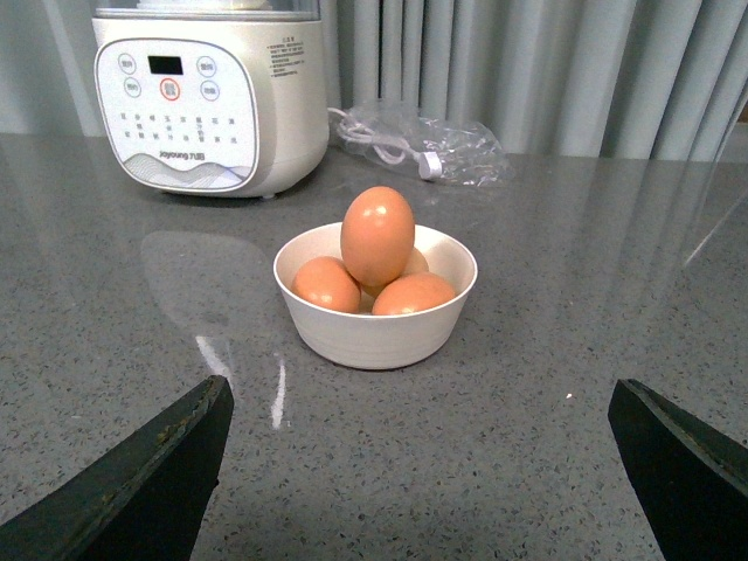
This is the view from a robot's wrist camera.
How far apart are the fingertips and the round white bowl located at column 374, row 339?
Around 13.8 centimetres to the round white bowl located at column 374, row 339.
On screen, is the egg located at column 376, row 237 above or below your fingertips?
In the photo, the egg located at column 376, row 237 is above the fingertips.
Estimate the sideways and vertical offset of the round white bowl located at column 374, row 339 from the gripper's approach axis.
In the gripper frame, pointing the fingers straight at the round white bowl located at column 374, row 339 calls for a shift of 0.9 centimetres left and 7.3 centimetres down.
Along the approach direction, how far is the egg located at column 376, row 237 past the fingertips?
Around 15.6 centimetres forward.
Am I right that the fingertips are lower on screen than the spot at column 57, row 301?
Yes.
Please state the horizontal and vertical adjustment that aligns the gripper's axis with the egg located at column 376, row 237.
The sideways and vertical offset from the gripper's axis to the egg located at column 376, row 237 is 0.7 centimetres left and 3.4 centimetres down.
